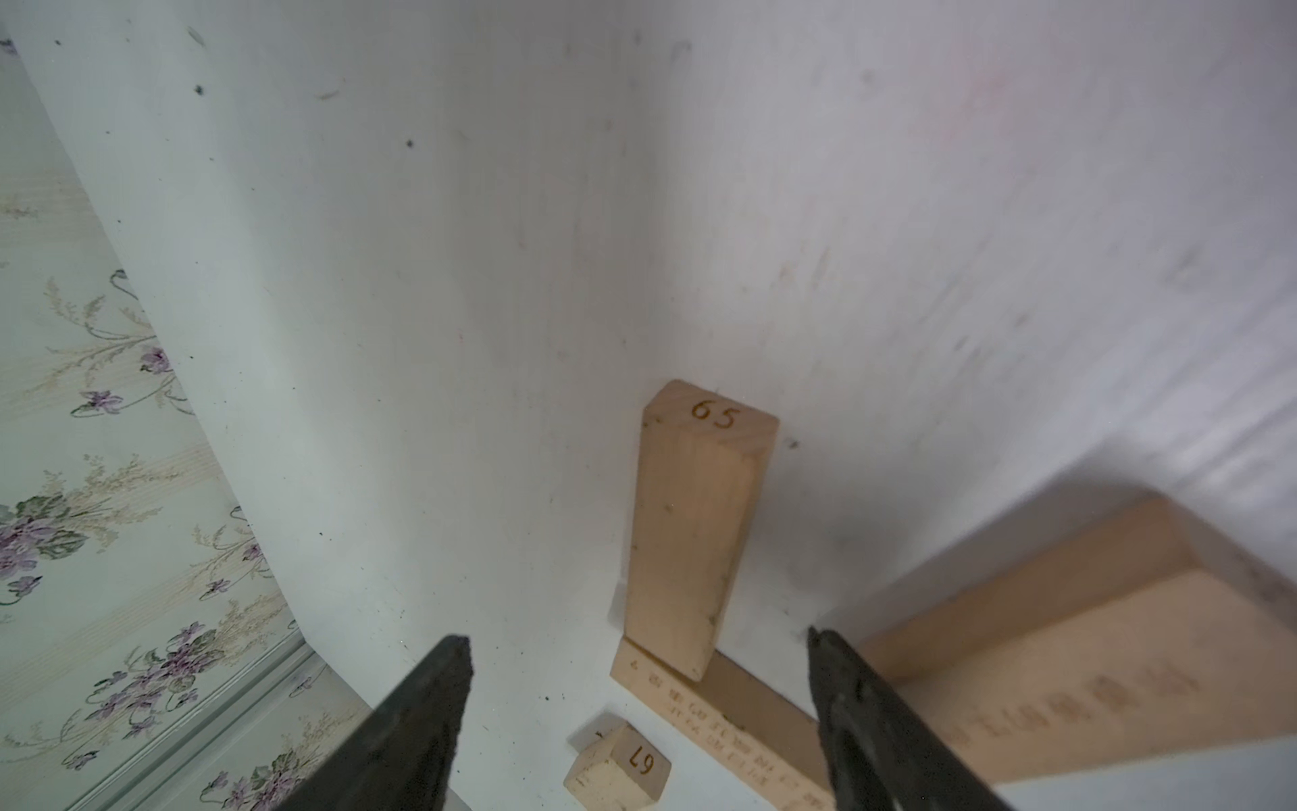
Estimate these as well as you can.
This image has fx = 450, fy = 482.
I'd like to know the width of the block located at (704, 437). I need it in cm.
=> Best guess: 2.5 cm.
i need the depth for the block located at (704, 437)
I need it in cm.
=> I'd estimate 8.4 cm.
